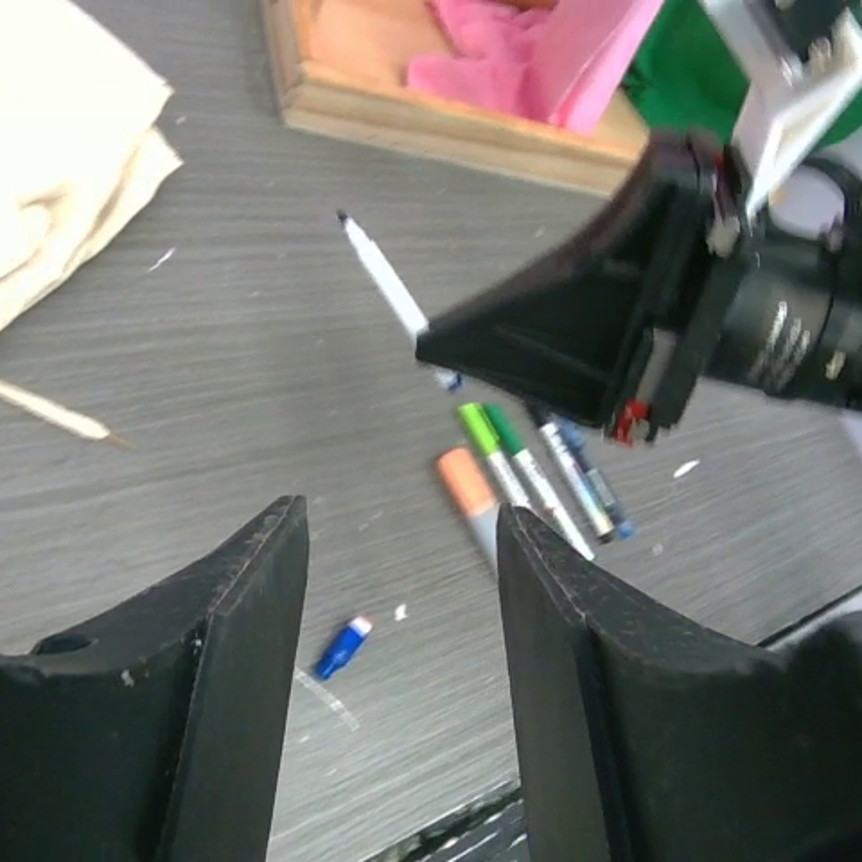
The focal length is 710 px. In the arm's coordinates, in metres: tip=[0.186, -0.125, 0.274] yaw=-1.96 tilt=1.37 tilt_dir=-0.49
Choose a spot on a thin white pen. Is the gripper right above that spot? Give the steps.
Thin white pen: pixel (415, 327)
Where the gripper would land: (175, 674)
Error right in the image ≈ 0.047 m
Error up in the image ≈ 0.118 m
Image right, in the arm's axes = (cos(yaw), sin(yaw)) = (cos(-1.96), sin(-1.96)) = (-0.379, -0.925)
Image up, in the arm's axes = (-sin(yaw), cos(yaw)) = (0.925, -0.379)
Move = error right × image right + error up × image up = 0.047 × (-0.379, -0.925) + 0.118 × (0.925, -0.379) = (0.091, -0.088) m
Target = tip + move = (0.186, -0.125) + (0.091, -0.088) = (0.277, -0.213) m
Distance to move = √(0.091² + (-0.088)²) = 0.127 m
Lined up (within 0.02 m)? 0.127 ≥ 0.02, so no
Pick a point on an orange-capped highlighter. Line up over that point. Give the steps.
Orange-capped highlighter: pixel (464, 476)
Where the gripper would land: (175, 674)
Error right in the image ≈ 0.165 m
Error up in the image ≈ 0.136 m
Image right, in the arm's axes = (cos(yaw), sin(yaw)) = (cos(-1.96), sin(-1.96)) = (-0.379, -0.925)
Image up, in the arm's axes = (-sin(yaw), cos(yaw)) = (0.925, -0.379)
Move = error right × image right + error up × image up = 0.165 × (-0.379, -0.925) + 0.136 × (0.925, -0.379) = (0.063, -0.204) m
Target = tip + move = (0.186, -0.125) + (0.063, -0.204) = (0.249, -0.329) m
Distance to move = √(0.063² + (-0.204)²) = 0.214 m
Lined up to begin with (within 0.02 m)? 0.214 ≥ 0.02, so no
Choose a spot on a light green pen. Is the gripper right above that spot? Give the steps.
Light green pen: pixel (478, 430)
Where the gripper would land: (175, 674)
Error right in the image ≈ 0.183 m
Error up in the image ≈ 0.179 m
Image right, in the arm's axes = (cos(yaw), sin(yaw)) = (cos(-1.96), sin(-1.96)) = (-0.379, -0.925)
Image up, in the arm's axes = (-sin(yaw), cos(yaw)) = (0.925, -0.379)
Move = error right × image right + error up × image up = 0.183 × (-0.379, -0.925) + 0.179 × (0.925, -0.379) = (0.096, -0.237) m
Target = tip + move = (0.186, -0.125) + (0.096, -0.237) = (0.282, -0.362) m
Distance to move = √(0.096² + (-0.237)²) = 0.256 m
Lined up (within 0.02 m)? 0.256 ≥ 0.02, so no
